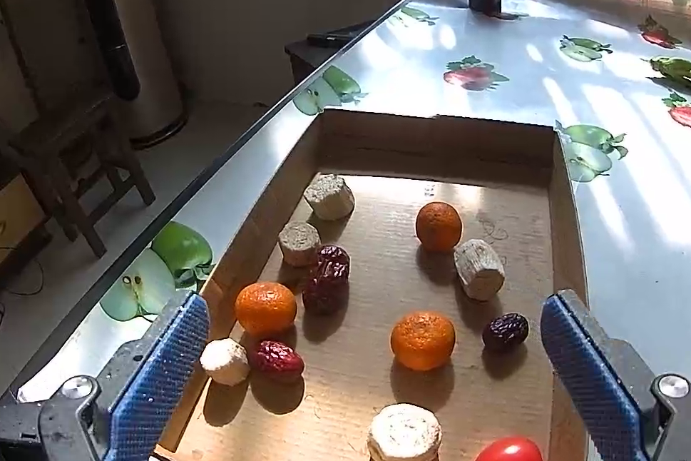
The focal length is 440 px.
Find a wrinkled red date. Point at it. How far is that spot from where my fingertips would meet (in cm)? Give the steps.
Where the fingertips would meet: at (374, 284), depth ≈ 13.1 cm
Wrinkled red date: at (327, 282), depth ≈ 24.9 cm
Forward = object depth - fingertip depth = 24.9 - 13.1 = 11.8 cm
Right of the fingertips ≈ -2.8 cm
Down from the fingertips ≈ 3.1 cm
Distance = √(forward² + right² + down²) = √(11.8² + (-2.8)² + 3.1²) = 12.5 cm
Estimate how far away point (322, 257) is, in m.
0.258
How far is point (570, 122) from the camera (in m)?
0.407
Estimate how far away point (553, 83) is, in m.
0.471
